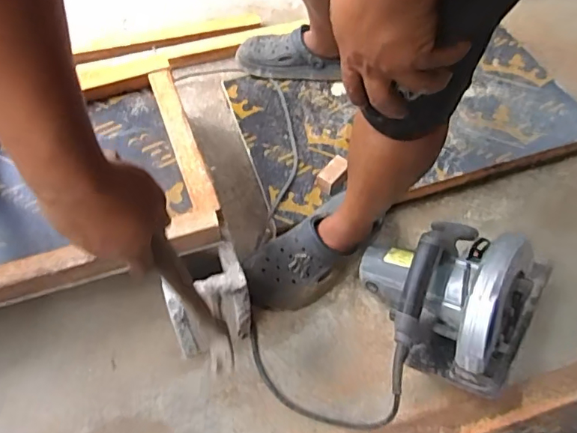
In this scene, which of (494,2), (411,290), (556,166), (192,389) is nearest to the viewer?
(494,2)

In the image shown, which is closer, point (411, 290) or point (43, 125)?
point (43, 125)

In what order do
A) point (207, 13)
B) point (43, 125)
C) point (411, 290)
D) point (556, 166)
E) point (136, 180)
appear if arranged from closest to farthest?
point (43, 125) → point (136, 180) → point (411, 290) → point (556, 166) → point (207, 13)

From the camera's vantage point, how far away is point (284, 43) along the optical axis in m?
1.074

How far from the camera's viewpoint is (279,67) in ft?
3.647

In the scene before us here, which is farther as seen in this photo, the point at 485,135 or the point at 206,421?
the point at 485,135

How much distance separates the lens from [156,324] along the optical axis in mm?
861

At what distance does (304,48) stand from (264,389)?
69.1cm

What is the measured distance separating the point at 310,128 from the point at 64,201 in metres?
0.763

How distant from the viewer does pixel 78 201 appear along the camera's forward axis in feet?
1.107

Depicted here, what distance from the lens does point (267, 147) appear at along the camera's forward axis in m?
1.020

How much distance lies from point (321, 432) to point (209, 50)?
0.893m

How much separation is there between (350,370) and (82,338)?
18.04 inches

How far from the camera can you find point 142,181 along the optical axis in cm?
38.7

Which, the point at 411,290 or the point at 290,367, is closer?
the point at 411,290

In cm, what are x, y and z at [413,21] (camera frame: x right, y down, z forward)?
(10.5, -16.6, 42.1)

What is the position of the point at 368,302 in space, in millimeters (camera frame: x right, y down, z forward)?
(135, 146, 902)

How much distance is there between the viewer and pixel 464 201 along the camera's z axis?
3.366ft

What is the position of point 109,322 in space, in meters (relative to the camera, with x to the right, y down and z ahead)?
(-0.318, 0.186, 0.867)

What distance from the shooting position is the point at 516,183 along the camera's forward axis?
3.395ft

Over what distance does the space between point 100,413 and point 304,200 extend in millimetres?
507

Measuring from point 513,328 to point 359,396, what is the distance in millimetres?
255

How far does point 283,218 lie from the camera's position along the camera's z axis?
3.084 feet
